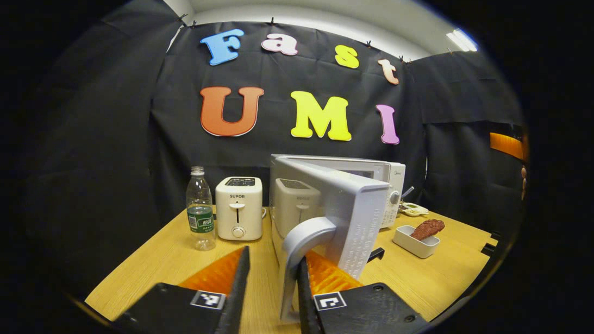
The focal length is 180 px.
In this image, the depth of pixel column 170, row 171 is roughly twenty-five inches.
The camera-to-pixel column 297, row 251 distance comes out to four inches.
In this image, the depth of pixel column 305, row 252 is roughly four inches.
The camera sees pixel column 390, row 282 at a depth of nine inches.
